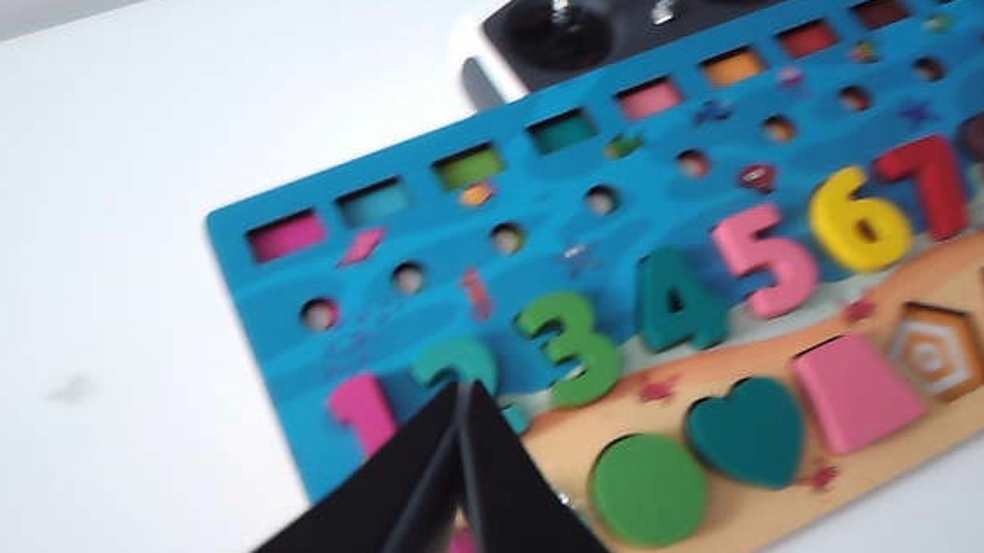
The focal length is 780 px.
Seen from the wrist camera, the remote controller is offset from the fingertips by 3.2 cm to the right.
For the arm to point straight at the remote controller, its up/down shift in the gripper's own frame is 3.3 cm up.
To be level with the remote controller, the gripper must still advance 25.8 cm.
